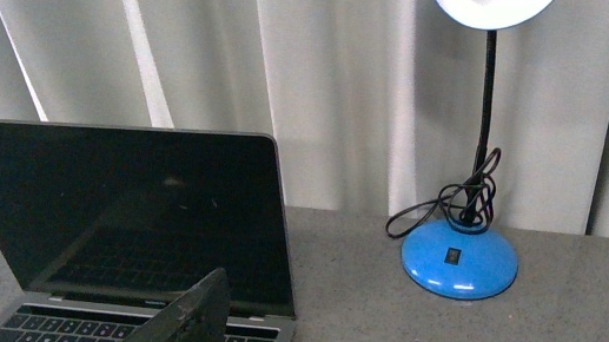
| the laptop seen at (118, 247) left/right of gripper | left |
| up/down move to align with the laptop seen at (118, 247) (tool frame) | down by 21.6 cm |
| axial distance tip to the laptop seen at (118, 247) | 28.0 cm |
